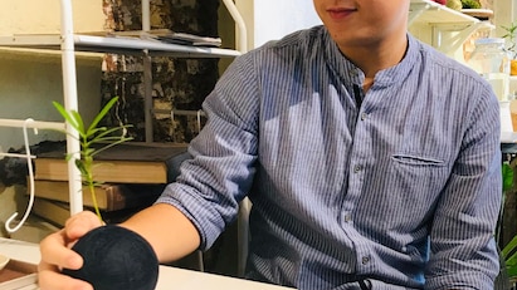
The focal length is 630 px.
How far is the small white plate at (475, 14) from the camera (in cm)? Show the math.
Opposite edges: (461, 12), (493, 12)
Physical size ≈ 17.4 cm
Size in pixels = 493 - 461 = 32 px
Depth = focal length * physical size / size in pixels = 630 * 17.4 / 32 = 342.6 cm
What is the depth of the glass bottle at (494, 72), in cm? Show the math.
Opposite edges: (500, 37), (500, 102)
Physical size ≈ 36.4 cm
Size in pixels = 102 - 37 = 65 px
Depth = focal length * physical size / size in pixels = 630 * 36.4 / 65 = 352.8 cm
